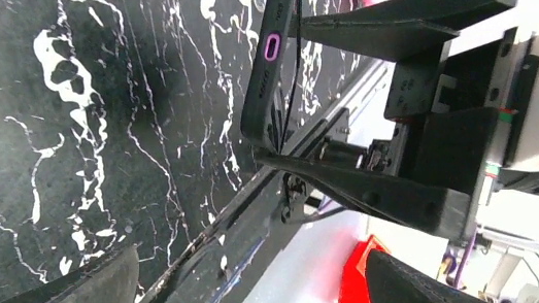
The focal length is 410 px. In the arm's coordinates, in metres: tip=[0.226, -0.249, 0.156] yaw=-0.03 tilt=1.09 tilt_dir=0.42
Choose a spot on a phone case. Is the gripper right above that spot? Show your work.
Phone case: pixel (262, 101)
Spot straight below the gripper: (28, 181)
Offset right in the image ~ 0.041 m
Offset up in the image ~ 0.047 m
Image right, in the arm's axes = (cos(yaw), sin(yaw)) = (cos(-0.03), sin(-0.03)) = (1.000, -0.030)
Image up, in the arm's axes = (-sin(yaw), cos(yaw)) = (0.030, 1.000)
Move = offset right * image right + offset up * image up = 0.041 * (1.000, -0.030) + 0.047 * (0.030, 1.000) = (0.042, 0.046) m
New position = tip + move = (0.226, -0.249) + (0.042, 0.046) = (0.268, -0.203) m
Length of the move = sqrt(0.042**2 + 0.046**2) = 0.062 m
Lined up (within 0.02 m)? 0.062 >= 0.02, so no
